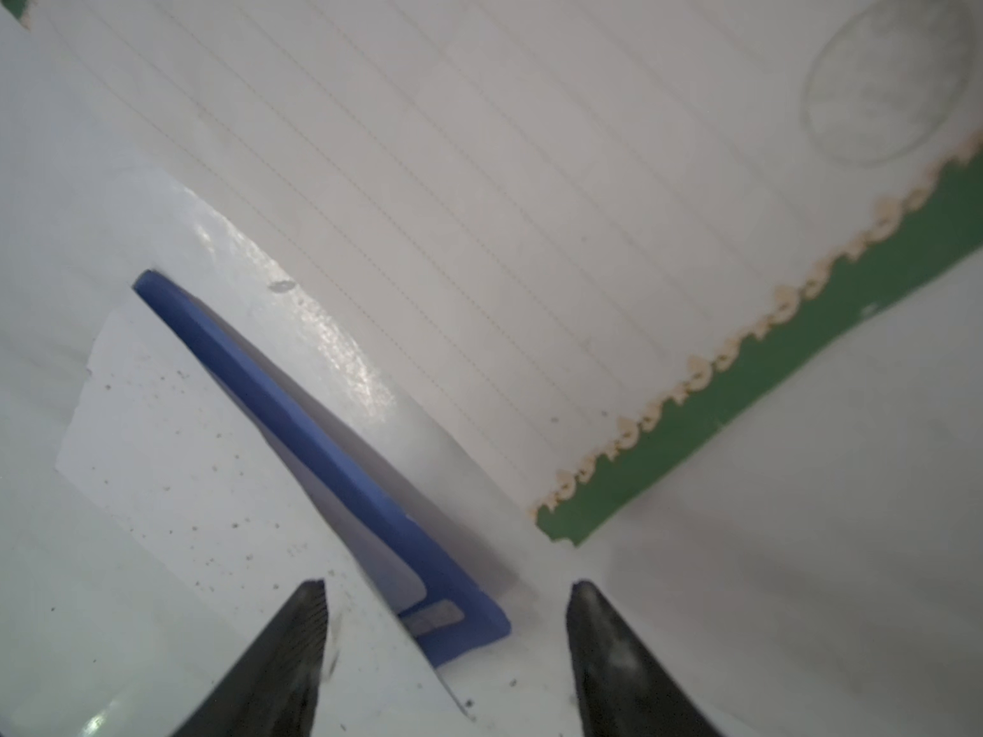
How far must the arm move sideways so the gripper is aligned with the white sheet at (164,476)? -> 3.5 in left
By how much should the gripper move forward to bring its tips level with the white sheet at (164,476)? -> 1.7 in
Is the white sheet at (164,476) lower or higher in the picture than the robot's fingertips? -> higher
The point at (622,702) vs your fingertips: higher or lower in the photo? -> lower
